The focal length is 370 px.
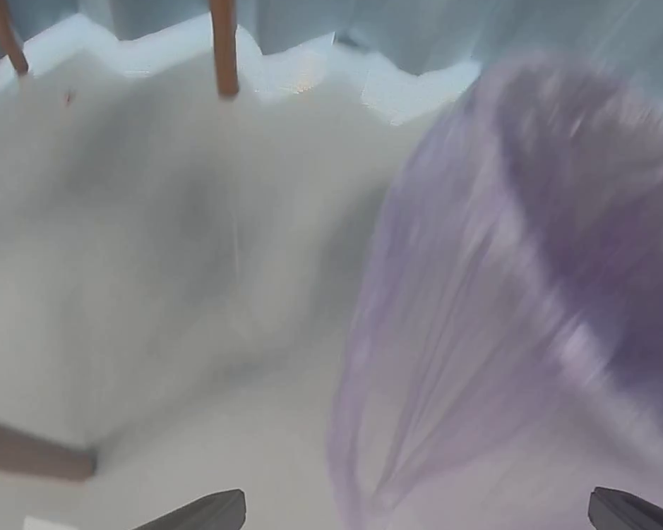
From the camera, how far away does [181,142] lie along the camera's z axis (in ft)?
1.359

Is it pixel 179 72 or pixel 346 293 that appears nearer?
pixel 346 293

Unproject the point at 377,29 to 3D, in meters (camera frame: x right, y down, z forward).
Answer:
(0.048, -0.316, 0.452)

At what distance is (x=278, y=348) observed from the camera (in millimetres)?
320

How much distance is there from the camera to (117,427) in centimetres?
27.3

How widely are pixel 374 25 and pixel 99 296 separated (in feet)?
1.486

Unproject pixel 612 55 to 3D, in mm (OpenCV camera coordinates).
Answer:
(369, -313, 384)

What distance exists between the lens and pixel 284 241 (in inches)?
14.56

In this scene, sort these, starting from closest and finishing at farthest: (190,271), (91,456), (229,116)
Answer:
1. (91,456)
2. (190,271)
3. (229,116)

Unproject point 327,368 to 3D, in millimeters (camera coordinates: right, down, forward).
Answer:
(-5, 90, 315)

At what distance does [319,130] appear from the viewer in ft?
1.463

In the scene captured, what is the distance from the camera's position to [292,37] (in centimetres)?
45.0

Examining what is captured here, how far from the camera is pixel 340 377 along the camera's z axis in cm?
31.3

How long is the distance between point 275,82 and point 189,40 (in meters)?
0.169

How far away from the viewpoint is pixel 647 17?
317 mm

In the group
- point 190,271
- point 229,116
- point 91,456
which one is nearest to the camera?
point 91,456

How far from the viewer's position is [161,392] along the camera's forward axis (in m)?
0.291

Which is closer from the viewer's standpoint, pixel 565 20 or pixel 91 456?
pixel 91 456

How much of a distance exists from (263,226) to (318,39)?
29.1 cm

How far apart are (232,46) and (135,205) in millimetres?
206

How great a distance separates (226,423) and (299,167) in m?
0.275

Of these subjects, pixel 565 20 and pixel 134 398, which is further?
pixel 565 20

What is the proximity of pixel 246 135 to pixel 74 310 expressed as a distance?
26.1 cm
